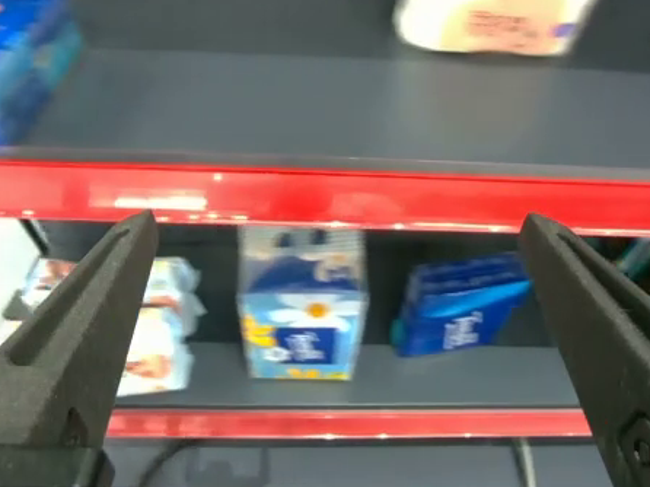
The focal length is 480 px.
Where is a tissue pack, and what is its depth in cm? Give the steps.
Pixel: (465, 295)
Opposite edges: (401, 313), (524, 295)
Apparent span = sqrt((524 - 401)**2 + (313 - 295)**2) = 124 px
True span ~ 16.0 cm
Distance from the camera = focal length * true span / apparent span = 480 * 16.0 / 124 = 61.9 cm
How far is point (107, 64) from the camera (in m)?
0.408
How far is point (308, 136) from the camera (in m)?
0.347
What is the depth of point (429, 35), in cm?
42.5
